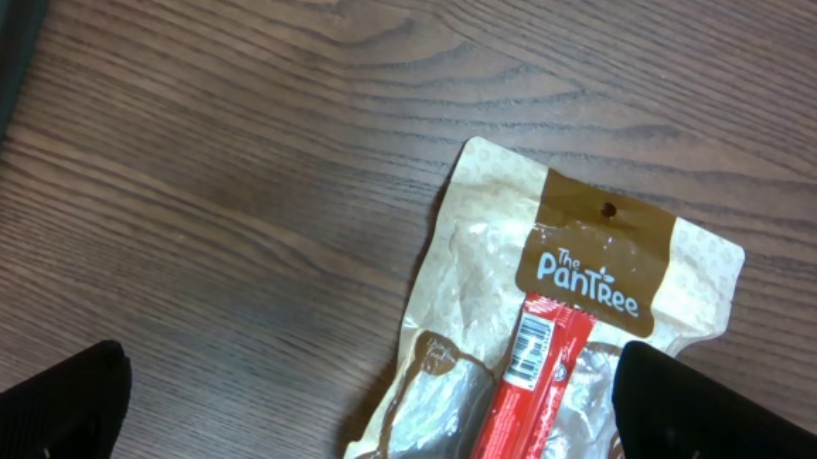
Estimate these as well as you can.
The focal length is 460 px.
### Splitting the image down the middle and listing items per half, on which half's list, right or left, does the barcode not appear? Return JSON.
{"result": "left"}

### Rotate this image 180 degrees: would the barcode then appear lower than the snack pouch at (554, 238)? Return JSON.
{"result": "no"}

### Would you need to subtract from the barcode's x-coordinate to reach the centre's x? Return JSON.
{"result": "yes"}

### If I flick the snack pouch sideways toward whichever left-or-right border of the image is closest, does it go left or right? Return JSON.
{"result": "right"}

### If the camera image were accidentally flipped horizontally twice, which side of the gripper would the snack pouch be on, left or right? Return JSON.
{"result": "right"}

